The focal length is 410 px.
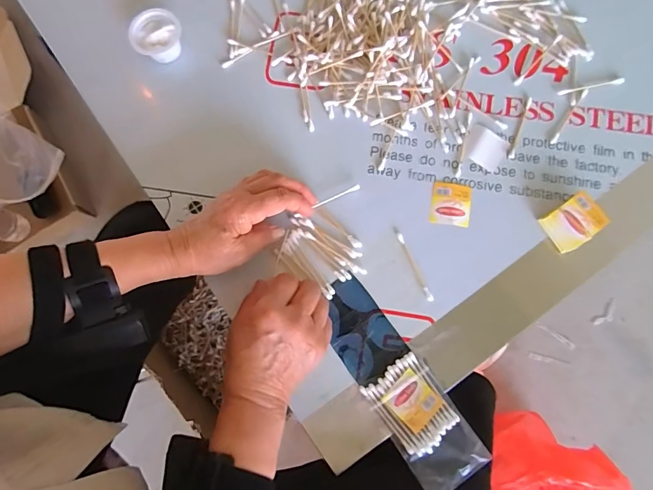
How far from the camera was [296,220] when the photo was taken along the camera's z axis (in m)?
0.425

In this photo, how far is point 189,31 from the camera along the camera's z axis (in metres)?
0.464

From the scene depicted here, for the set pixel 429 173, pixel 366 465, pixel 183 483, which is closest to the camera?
pixel 183 483

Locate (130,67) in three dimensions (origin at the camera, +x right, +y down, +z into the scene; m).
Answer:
(-0.220, -0.200, 0.467)

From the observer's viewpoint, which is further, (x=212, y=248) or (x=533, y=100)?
(x=533, y=100)

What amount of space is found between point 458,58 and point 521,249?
0.218 m

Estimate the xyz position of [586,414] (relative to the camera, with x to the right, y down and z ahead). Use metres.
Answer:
(0.499, 0.326, 0.796)

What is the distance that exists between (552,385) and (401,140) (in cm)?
65.5

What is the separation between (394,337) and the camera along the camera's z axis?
403 millimetres

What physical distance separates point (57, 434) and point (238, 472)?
13.6 cm

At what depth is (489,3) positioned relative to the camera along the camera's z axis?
0.462 m

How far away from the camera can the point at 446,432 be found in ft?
1.232

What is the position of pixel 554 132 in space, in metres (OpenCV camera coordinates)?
(0.240, -0.119, 0.437)

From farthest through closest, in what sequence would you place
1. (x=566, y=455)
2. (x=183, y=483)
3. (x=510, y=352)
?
(x=510, y=352) → (x=566, y=455) → (x=183, y=483)

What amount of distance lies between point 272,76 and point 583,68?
33.7 centimetres

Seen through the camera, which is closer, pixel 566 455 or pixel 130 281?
pixel 130 281

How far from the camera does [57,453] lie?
293mm

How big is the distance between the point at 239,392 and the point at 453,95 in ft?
1.196

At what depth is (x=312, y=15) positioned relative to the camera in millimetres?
463

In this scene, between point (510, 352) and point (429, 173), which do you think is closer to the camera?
point (429, 173)

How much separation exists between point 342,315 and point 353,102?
0.223m

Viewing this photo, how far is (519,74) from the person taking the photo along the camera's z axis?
45.0 centimetres

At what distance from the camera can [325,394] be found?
39.7 cm
